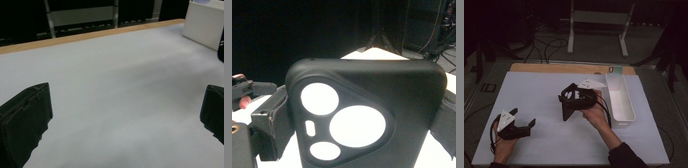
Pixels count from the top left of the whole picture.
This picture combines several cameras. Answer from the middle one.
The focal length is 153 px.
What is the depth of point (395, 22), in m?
1.390
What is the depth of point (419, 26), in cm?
135.1
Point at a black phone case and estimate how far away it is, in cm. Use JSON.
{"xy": [365, 115], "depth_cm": 7.6}
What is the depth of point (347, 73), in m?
0.068
